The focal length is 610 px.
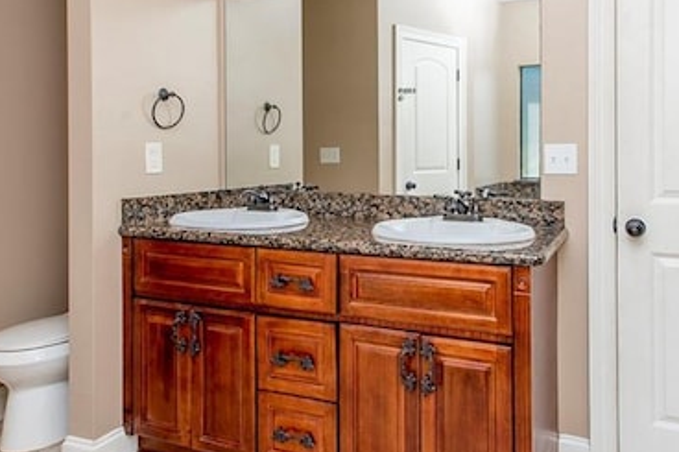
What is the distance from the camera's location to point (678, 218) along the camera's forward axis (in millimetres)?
1924

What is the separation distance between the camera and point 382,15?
2351mm

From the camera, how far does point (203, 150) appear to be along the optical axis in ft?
8.72

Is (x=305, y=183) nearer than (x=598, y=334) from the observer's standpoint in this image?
No

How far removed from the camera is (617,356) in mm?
2053

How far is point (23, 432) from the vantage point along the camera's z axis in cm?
239

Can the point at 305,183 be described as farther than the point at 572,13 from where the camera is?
Yes

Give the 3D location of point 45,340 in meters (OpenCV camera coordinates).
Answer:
(-1.09, 0.42, 2.37)

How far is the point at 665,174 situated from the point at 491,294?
31.0 inches

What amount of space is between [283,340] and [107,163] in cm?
90

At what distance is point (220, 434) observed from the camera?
213 centimetres

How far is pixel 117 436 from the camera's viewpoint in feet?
7.56

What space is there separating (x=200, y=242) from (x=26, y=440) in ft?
3.44

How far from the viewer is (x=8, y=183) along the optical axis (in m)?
2.70

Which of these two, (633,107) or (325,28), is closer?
(633,107)

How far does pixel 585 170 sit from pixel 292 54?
1.30 meters

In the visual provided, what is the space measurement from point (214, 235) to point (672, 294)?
4.98 feet

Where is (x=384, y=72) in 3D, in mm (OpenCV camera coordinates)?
(182, -610, 2374)

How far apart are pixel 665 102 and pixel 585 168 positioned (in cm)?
32

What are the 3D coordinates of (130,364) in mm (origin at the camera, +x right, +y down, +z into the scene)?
(-753, 494, 2302)

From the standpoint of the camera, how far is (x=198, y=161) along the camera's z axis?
263cm
